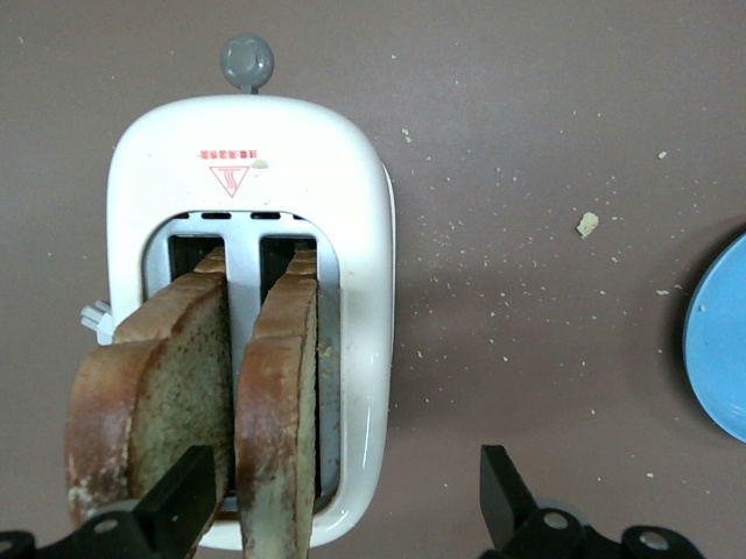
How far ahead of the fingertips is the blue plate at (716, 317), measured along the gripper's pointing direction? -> 193mm
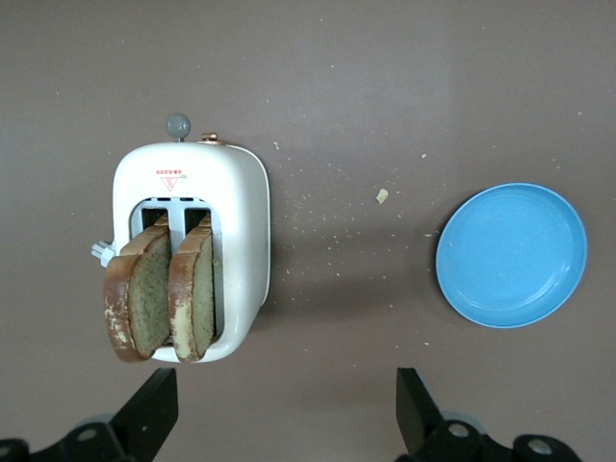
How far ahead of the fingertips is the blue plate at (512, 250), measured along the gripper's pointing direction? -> 346mm
